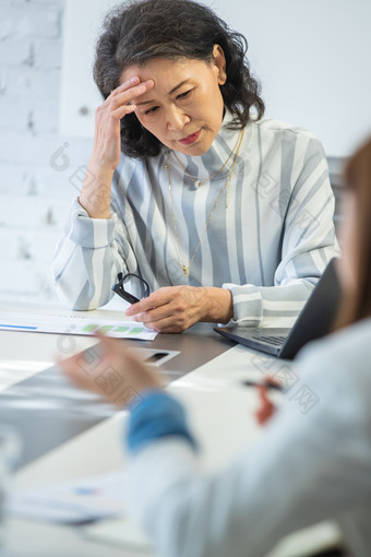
[request] Pick the farther one: the laptop keyboard located at (272, 340) or the gold necklace located at (212, 211). Reply in plain English.
[reply] Of the laptop keyboard located at (272, 340) and the gold necklace located at (212, 211), the one farther from the camera is the gold necklace.
[request] Pick the farther one: the laptop located at (301, 328) or the eyeglasses in hand located at (126, 293). Reply in plain English.
[reply] Comparing the eyeglasses in hand located at (126, 293) and the laptop located at (301, 328), the more distant object is the eyeglasses in hand.
